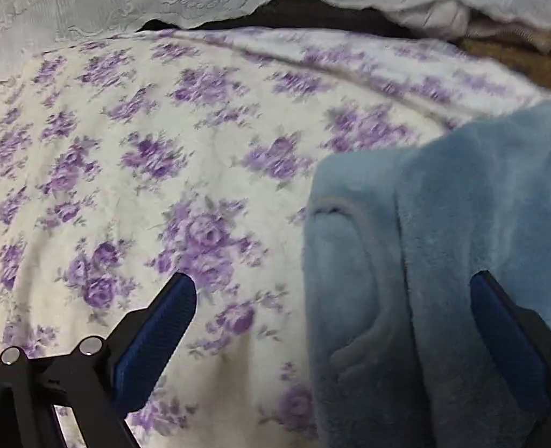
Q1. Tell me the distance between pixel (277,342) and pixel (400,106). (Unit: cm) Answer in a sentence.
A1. Between pixel (277,342) and pixel (400,106), the distance is 22.1 cm.

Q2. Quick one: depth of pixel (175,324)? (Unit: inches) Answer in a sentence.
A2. Looking through the camera, pixel (175,324) is about 4.0 in away.

